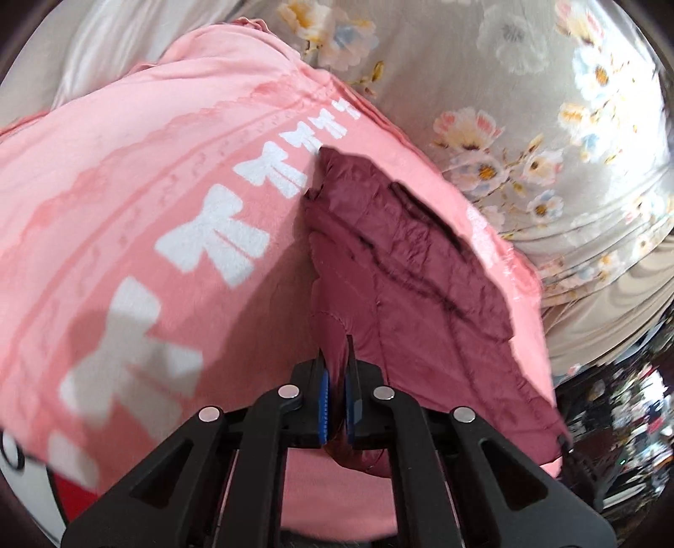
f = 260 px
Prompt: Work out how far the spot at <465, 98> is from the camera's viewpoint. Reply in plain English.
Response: From the viewpoint of this photo, the spot at <465, 98> is 52.4 cm away.

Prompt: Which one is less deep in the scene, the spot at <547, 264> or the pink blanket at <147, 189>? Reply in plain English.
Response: Between the spot at <547, 264> and the pink blanket at <147, 189>, the one that comes first in depth is the pink blanket at <147, 189>.

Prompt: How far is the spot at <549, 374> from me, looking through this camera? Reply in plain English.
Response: The estimated depth of the spot at <549, 374> from the camera is 68.6 cm.

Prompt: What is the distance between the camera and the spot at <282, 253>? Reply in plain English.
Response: From the viewpoint of this photo, the spot at <282, 253> is 26.7 cm away.

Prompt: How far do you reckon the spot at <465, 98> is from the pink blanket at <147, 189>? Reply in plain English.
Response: The segment joining the spot at <465, 98> and the pink blanket at <147, 189> has a length of 74.4 cm.

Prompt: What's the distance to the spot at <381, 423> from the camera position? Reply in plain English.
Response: The z-distance from the camera to the spot at <381, 423> is 6.7 cm.

